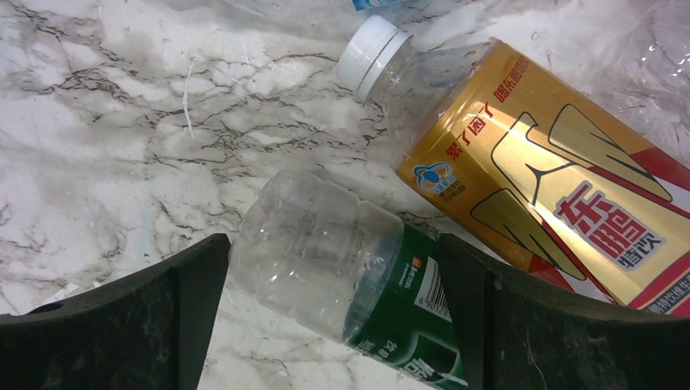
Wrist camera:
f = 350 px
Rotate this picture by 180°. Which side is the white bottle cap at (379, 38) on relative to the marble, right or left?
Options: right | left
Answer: left
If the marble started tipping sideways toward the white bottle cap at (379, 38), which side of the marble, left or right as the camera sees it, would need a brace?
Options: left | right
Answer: right
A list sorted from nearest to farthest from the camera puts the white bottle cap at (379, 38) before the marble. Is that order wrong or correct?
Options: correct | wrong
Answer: correct
